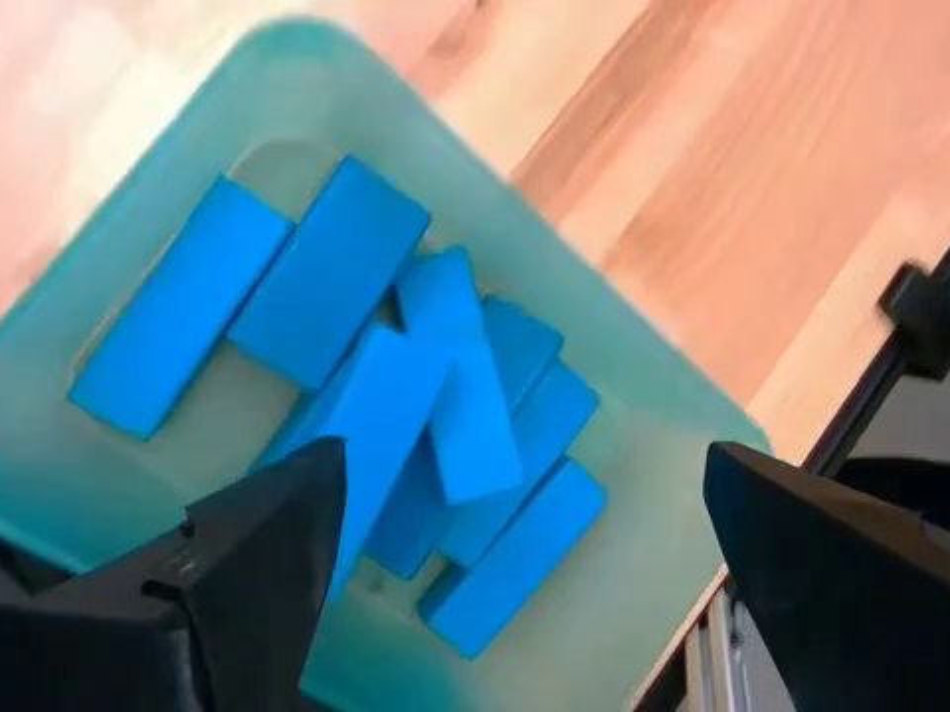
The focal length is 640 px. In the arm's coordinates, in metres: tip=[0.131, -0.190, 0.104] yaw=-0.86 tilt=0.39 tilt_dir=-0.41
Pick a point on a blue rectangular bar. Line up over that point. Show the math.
Blue rectangular bar: pixel (373, 404)
Where the gripper would land: (416, 392)
Offset right in the image: about -0.012 m
Offset up in the image: about -0.003 m
Image right, in the arm's axes = (cos(yaw), sin(yaw)) = (cos(-0.86), sin(-0.86)) = (0.652, -0.758)
Image up, in the arm's axes = (-sin(yaw), cos(yaw)) = (0.758, 0.652)
Move = offset right * image right + offset up * image up = -0.012 * (0.652, -0.758) + (-0.003) * (0.758, 0.652) = (-0.010, 0.007) m
Goal = tip + move = (0.131, -0.190) + (-0.010, 0.007) = (0.121, -0.183) m
Distance to move = sqrt((-0.010)^2 + 0.007^2) = 0.012 m
Lined up before the move (within 0.02 m)? 0.012 < 0.02, so yes
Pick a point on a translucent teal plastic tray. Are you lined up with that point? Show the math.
Translucent teal plastic tray: pixel (74, 491)
Where the gripper would land: (416, 392)
Offset right in the image: about -0.086 m
Offset up in the image: about -0.022 m
Image right, in the arm's axes = (cos(yaw), sin(yaw)) = (cos(-0.86), sin(-0.86)) = (0.652, -0.758)
Image up, in the arm's axes = (-sin(yaw), cos(yaw)) = (0.758, 0.652)
Move = offset right * image right + offset up * image up = -0.086 * (0.652, -0.758) + (-0.022) * (0.758, 0.652) = (-0.073, 0.051) m
Goal = tip + move = (0.131, -0.190) + (-0.073, 0.051) = (0.058, -0.139) m
Distance to move = sqrt((-0.073)^2 + 0.051^2) = 0.089 m
Lined up (within 0.02 m)? 0.089 >= 0.02, so no
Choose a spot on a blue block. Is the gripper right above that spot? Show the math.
Blue block: pixel (153, 349)
Where the gripper would land: (416, 392)
Offset right in the image: about -0.066 m
Offset up in the image: about 0.011 m
Image right, in the arm's axes = (cos(yaw), sin(yaw)) = (cos(-0.86), sin(-0.86)) = (0.652, -0.758)
Image up, in the arm's axes = (-sin(yaw), cos(yaw)) = (0.758, 0.652)
Move = offset right * image right + offset up * image up = -0.066 * (0.652, -0.758) + 0.011 * (0.758, 0.652) = (-0.035, 0.057) m
Goal = tip + move = (0.131, -0.190) + (-0.035, 0.057) = (0.096, -0.133) m
Distance to move = sqrt((-0.035)^2 + 0.057^2) = 0.067 m
Lined up (within 0.02 m)? 0.067 >= 0.02, so no
